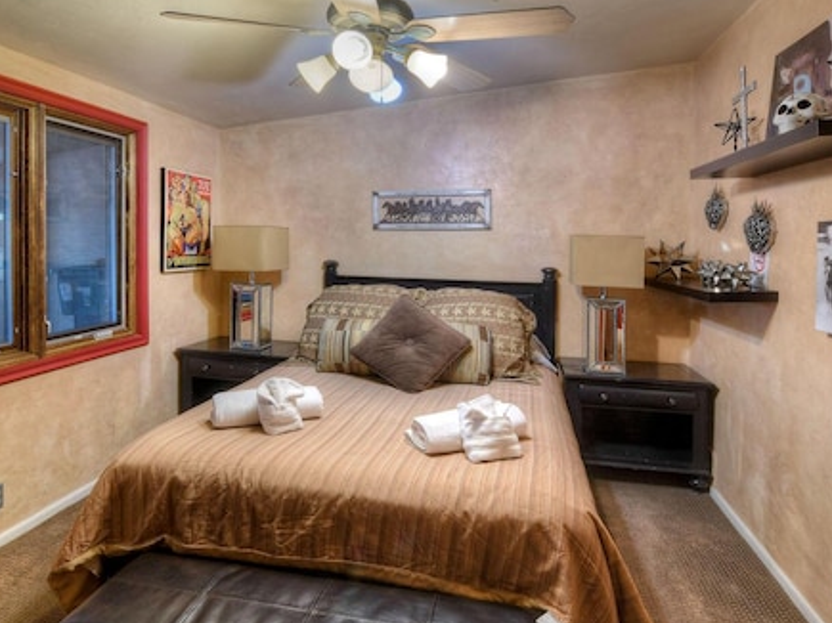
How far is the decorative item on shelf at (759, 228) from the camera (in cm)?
282.8
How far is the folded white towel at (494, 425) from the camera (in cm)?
210.5
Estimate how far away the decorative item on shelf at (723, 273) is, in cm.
303.1
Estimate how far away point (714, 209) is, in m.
3.396
